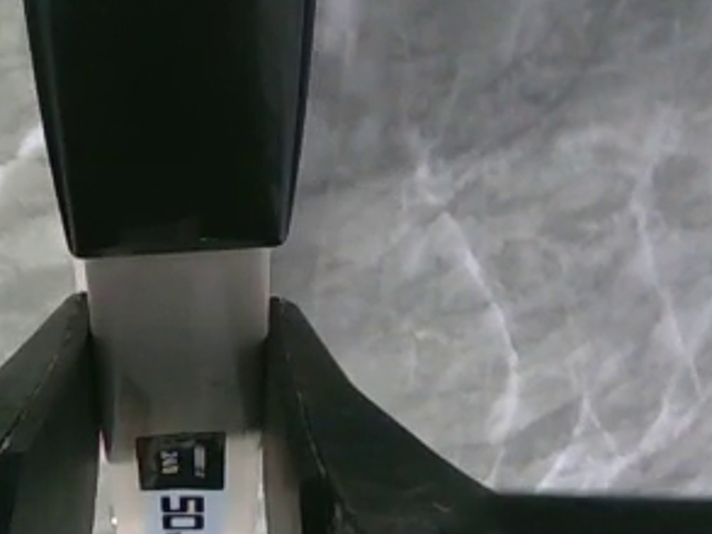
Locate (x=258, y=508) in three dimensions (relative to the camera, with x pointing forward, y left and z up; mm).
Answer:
(154, 16, -38)

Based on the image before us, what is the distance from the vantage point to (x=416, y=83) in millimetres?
164

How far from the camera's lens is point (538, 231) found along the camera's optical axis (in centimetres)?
19.0

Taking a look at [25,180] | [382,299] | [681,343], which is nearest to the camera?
[25,180]

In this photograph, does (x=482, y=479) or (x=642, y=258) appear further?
(x=482, y=479)

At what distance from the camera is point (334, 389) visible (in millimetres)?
106

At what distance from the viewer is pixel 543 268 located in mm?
196

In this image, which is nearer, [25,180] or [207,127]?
[207,127]

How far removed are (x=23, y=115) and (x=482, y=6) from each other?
0.077 metres

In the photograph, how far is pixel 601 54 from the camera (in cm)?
17.0

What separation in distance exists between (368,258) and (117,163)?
0.277 ft

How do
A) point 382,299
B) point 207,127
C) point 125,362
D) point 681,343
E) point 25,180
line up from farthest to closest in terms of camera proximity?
point 681,343, point 382,299, point 25,180, point 125,362, point 207,127

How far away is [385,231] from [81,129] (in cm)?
8.8

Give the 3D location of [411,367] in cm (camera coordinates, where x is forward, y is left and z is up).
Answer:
(20.2, -1.1, -2.0)

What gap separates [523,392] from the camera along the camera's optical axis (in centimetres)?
21.6

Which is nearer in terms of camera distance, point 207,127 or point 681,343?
point 207,127

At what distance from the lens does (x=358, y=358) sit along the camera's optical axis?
197 mm

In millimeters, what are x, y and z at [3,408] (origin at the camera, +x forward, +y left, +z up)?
(94, 36, -14)

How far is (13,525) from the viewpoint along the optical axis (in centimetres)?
7.7

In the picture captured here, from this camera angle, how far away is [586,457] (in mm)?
235

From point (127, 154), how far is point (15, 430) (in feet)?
0.106

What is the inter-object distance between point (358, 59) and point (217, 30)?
0.064 meters

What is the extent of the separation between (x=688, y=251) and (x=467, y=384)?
5.2 centimetres
